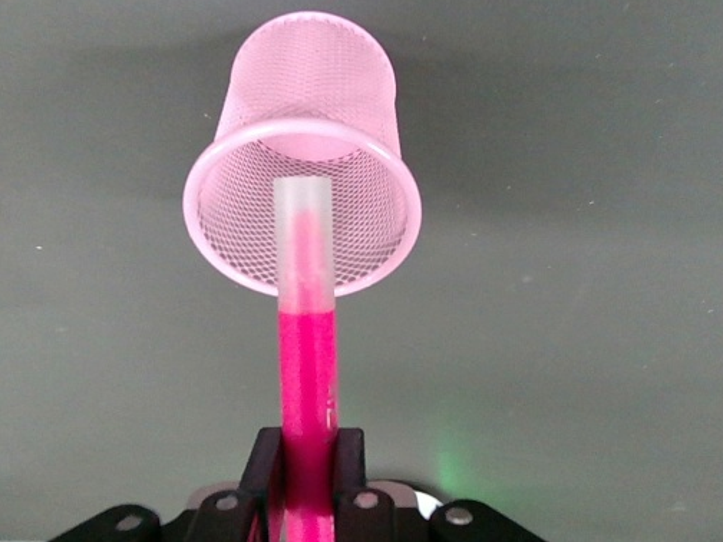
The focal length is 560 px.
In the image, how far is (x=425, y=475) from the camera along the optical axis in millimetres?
619

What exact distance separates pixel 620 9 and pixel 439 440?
425 mm

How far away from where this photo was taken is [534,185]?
12.73 inches

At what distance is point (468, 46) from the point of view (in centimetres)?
26.2

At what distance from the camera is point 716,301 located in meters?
0.403

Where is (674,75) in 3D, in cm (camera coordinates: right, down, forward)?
(15.3, -9.6, 27.4)

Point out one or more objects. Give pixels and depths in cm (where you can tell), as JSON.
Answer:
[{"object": "pink marker", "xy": [307, 354], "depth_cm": 14.2}, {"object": "pink cup", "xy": [304, 139]}]

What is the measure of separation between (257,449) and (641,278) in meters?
0.326

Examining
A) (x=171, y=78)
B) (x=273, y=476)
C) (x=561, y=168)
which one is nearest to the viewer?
(x=273, y=476)

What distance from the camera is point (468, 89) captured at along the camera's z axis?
0.912 feet

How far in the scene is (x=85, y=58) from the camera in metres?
0.261

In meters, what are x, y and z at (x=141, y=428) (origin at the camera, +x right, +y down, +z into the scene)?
(-0.215, 0.153, 0.533)

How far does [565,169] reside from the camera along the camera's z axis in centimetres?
31.6

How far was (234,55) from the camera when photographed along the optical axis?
26.3 cm

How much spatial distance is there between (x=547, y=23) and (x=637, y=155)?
3.93 inches

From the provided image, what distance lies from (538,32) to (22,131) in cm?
26.6

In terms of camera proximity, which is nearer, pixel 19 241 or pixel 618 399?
pixel 19 241

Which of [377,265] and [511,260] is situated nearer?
[377,265]
